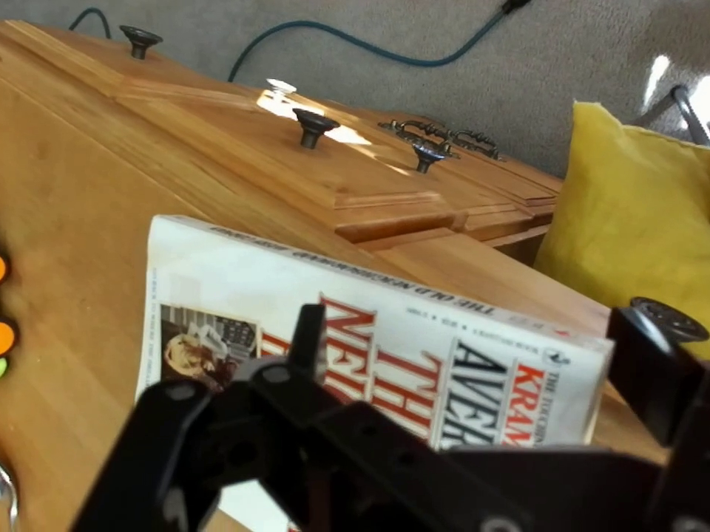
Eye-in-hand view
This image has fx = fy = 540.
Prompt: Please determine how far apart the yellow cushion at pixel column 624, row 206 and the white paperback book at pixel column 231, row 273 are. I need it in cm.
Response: 29.1 centimetres.

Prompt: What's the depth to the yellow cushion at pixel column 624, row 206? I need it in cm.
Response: 37.2 centimetres.

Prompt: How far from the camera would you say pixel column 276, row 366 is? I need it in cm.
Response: 11.9 centimetres.

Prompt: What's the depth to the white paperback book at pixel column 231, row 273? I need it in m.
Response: 0.200 metres.

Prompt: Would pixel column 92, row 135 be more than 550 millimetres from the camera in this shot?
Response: Nope.

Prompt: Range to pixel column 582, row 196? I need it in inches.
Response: 15.3 inches.

